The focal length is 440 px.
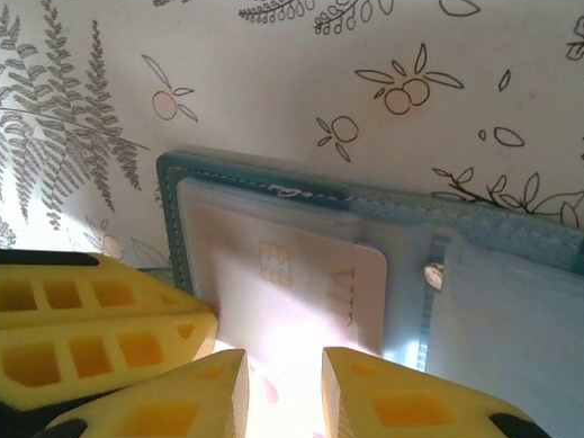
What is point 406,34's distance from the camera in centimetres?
7.7

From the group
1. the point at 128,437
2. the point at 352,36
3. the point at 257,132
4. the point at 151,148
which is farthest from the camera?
the point at 151,148

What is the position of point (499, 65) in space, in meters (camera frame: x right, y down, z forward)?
(0.034, -0.025, 0.072)

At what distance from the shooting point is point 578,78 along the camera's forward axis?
67 mm

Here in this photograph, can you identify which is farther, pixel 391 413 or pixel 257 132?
pixel 257 132

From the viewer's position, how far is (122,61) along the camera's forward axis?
0.382ft

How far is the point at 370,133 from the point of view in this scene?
8.9 centimetres

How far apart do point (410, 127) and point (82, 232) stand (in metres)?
0.133

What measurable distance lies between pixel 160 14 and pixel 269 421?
0.122 meters

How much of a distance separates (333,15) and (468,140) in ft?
0.113

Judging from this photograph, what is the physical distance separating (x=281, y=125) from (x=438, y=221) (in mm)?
40

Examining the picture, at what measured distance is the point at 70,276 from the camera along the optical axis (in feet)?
0.363

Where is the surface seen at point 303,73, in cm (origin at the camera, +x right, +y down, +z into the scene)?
(0.2, -3.0, 9.1)

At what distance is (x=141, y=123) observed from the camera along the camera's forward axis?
0.123 m

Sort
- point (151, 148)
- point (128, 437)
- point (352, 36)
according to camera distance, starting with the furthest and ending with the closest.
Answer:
point (151, 148) > point (352, 36) > point (128, 437)

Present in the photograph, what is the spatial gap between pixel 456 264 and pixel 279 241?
39 mm

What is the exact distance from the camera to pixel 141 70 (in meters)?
0.114

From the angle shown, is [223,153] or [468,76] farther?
[223,153]

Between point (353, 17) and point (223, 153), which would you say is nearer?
point (353, 17)

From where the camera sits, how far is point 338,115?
9.1 centimetres

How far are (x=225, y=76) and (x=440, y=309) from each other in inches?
2.74

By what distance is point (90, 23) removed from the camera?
11.7 cm

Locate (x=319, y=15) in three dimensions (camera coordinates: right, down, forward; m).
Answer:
(0.005, -0.040, 0.084)
